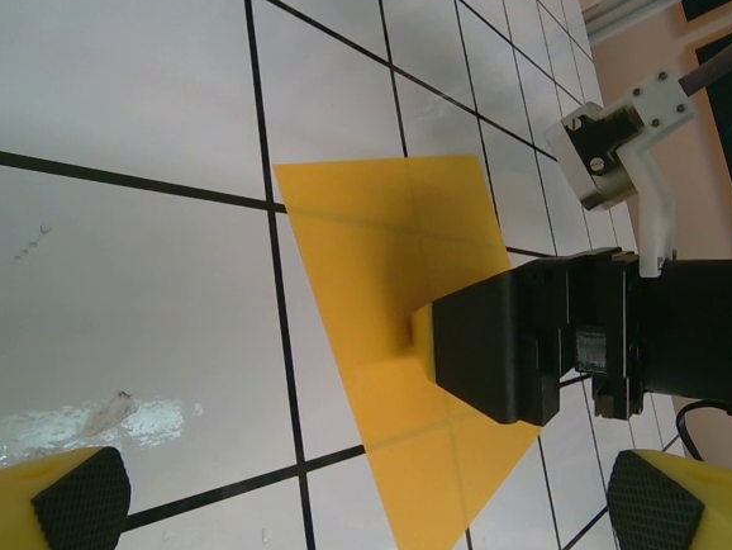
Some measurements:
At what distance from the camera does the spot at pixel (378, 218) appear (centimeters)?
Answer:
About 24.8cm
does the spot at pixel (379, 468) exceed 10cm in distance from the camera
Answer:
Yes
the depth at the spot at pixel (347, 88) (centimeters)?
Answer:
About 25.4cm
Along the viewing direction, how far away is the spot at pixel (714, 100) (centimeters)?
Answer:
About 67.8cm
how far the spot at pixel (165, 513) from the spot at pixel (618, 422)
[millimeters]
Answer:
About 423mm
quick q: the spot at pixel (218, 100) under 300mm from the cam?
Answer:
Yes
